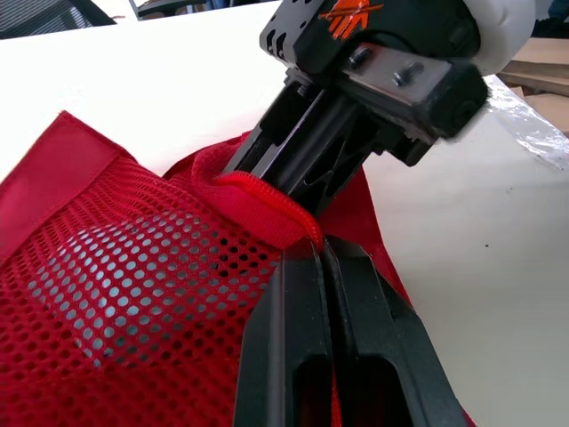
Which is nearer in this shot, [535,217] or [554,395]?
[554,395]

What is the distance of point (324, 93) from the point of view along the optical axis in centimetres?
10.4

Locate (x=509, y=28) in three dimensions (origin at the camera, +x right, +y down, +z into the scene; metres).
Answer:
(0.062, -0.051, 0.095)

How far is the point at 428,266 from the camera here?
154mm

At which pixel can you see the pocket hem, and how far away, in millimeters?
(260, 189), 105 millimeters

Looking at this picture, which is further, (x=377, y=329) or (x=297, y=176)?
(x=297, y=176)

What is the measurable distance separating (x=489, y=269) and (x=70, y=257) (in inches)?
6.73

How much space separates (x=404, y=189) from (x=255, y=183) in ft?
0.37

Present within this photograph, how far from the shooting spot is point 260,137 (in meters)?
0.12

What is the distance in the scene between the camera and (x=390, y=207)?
18.0cm

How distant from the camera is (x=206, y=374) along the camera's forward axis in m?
0.10

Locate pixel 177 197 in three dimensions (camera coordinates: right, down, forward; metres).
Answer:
(-0.043, -0.006, 0.139)

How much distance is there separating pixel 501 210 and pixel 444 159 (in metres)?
0.05

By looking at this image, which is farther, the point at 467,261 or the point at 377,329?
the point at 467,261

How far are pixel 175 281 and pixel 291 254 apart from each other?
49 millimetres

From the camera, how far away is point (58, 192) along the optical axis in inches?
6.88

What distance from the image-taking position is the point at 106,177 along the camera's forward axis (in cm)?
17.5

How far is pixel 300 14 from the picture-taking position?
0.327 feet
